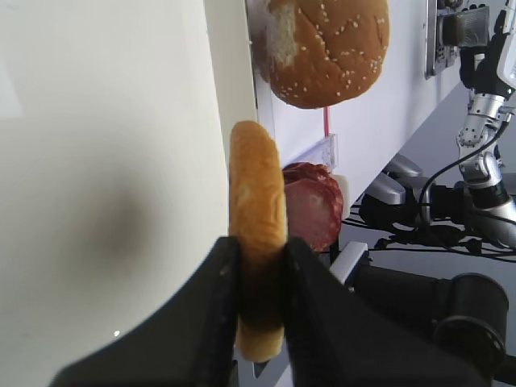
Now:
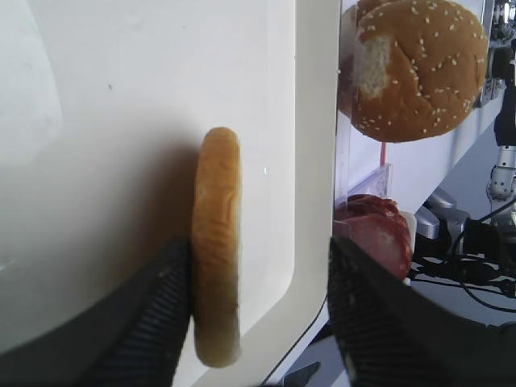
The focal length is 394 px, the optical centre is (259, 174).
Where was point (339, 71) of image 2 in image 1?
[250, 42]
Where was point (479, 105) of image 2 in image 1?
[432, 73]
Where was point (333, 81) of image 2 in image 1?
[246, 53]
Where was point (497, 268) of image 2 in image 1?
[463, 228]
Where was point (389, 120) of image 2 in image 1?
[305, 86]
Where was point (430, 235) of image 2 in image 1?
[396, 203]
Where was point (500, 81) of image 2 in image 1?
[454, 48]
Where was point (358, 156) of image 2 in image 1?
[297, 128]
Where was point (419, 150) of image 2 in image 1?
[369, 120]
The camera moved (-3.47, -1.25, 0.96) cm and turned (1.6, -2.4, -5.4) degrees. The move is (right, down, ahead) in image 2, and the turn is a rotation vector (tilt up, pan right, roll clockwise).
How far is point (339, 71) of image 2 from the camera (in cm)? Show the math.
Match in image 1: (250, 42)
Lens distortion: small
With the camera's turn undone = (250, 42) rotated by (-1.6, 2.4, 5.4) degrees = (278, 55)
Shift in x = 278 − 339 = -61 px
Pixels from centre = 278 − 259 = 19 px
Depth = (focal length × move right − pixels from centre × move ahead) / shift = (394 × (-3.47) − 19 × 0.96) / (-61) = (-1367.18 − 18.24) / (-61) = -1385.42 / (-61) = 22.7 cm
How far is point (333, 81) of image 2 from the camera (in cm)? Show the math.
Match in image 1: (246, 53)
Lens distortion: small
With the camera's turn undone = (246, 53) rotated by (-1.6, 2.4, 5.4) degrees = (273, 65)
Shift in x = 273 − 333 = -60 px
Pixels from centre = 273 − 259 = 14 px
Depth = (focal length × move right − pixels from centre × move ahead) / shift = (394 × (-3.47) − 14 × 0.96) / (-60) = (-1367.18 − 13.44) / (-60) = -1380.62 / (-60) = 23.0 cm
